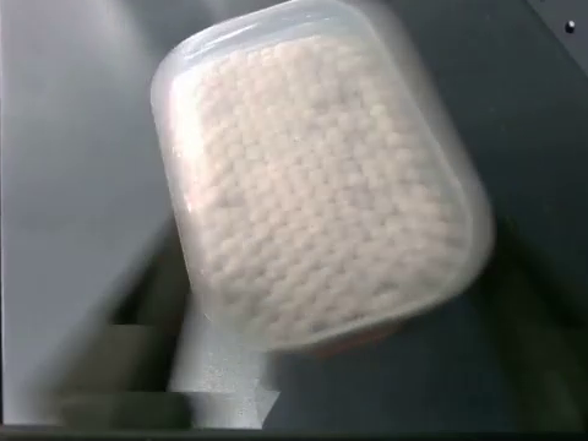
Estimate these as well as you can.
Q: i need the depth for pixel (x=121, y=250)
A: About 0.182 meters
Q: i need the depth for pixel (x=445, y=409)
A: About 0.145 meters
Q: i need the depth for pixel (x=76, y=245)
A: About 0.187 meters
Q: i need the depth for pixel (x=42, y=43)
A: About 0.236 meters
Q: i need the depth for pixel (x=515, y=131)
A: About 0.187 meters
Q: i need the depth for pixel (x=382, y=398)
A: About 0.149 meters
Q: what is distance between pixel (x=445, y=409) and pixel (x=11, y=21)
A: About 0.317 meters
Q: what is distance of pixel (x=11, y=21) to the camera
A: About 0.246 meters
